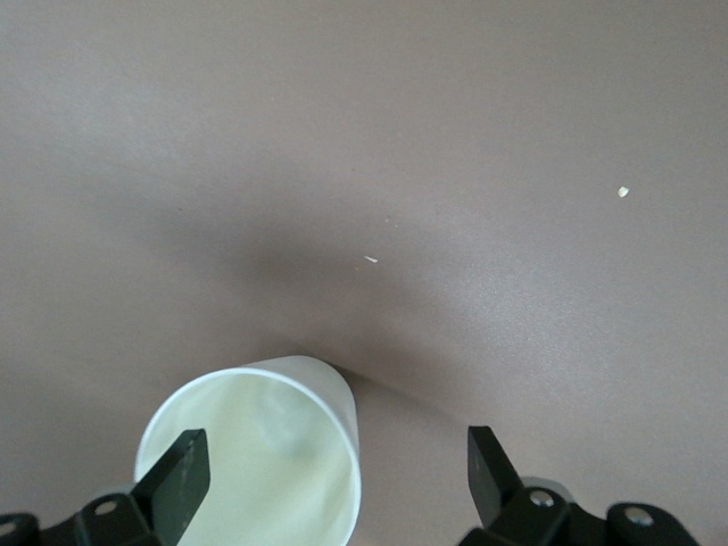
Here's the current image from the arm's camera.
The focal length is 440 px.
the cup at 276,418 side-to-side offset: 0.03 metres to the left
